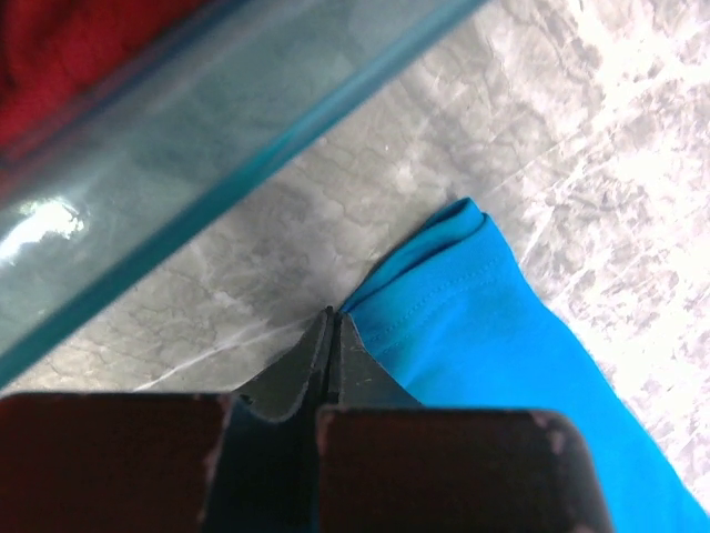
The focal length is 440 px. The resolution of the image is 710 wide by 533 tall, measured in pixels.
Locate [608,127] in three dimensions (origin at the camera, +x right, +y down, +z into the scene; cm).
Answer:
(9.6, -5.4, 16.2)

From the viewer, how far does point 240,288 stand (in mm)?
137

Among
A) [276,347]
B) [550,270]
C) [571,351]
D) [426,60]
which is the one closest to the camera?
[426,60]

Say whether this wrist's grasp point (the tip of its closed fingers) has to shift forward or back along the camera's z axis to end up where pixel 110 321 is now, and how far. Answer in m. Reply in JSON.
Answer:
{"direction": "back", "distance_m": 0.022}

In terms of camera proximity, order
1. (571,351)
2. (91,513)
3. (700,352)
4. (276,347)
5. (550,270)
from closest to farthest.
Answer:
(91,513) < (276,347) < (550,270) < (571,351) < (700,352)

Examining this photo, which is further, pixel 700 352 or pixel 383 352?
pixel 700 352

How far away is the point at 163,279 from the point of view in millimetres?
127

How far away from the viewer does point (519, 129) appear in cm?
14.9

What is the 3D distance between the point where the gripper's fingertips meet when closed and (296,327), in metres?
0.014

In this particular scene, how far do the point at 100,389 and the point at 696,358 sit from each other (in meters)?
0.304

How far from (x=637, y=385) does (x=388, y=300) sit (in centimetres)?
17.9

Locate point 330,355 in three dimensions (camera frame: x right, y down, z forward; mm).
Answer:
(-6, 21, 107)

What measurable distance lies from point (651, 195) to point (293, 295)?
6.25 inches

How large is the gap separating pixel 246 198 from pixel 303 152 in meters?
0.021

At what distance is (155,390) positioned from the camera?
0.145 metres

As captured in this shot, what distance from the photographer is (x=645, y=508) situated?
0.280 metres

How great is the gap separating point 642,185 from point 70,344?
21.9 centimetres

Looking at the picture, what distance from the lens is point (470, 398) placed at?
0.187 m

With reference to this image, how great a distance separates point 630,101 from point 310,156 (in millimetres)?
125

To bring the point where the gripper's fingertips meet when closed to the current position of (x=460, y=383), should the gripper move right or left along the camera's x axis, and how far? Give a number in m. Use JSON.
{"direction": "right", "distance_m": 0.051}

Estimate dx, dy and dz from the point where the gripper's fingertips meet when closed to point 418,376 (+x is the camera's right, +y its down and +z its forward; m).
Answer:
(0.032, 0.025, 0.023)

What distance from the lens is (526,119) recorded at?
14.8cm

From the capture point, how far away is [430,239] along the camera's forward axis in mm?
151

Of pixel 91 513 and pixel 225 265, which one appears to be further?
pixel 225 265

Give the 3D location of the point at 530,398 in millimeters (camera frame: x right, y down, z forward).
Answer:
(84, 61, 204)

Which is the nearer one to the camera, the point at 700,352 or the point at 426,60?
the point at 426,60

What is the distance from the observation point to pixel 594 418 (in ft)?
0.758
